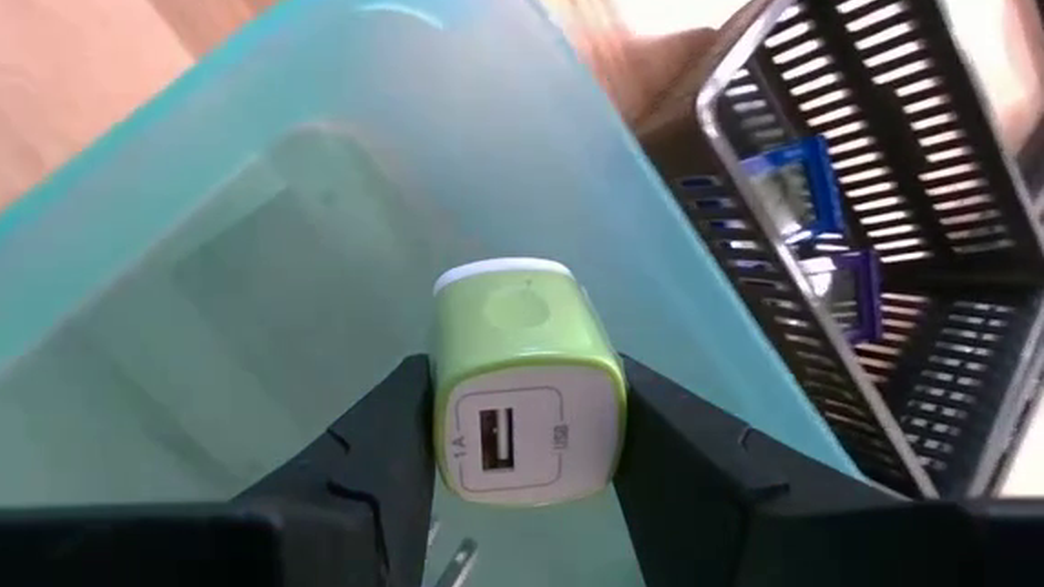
Set the gripper width for the pale green charger: how wide is it?
roughly 0.028 m
How long is the pale green charger in actual size?
roughly 0.041 m
From where this photo was taken, how far away is the pale green charger?
roughly 0.085 m
Estimate how far the green tray @ (152, 294) lies from the black basket @ (899, 185) in the physical scene.
roughly 0.243 m
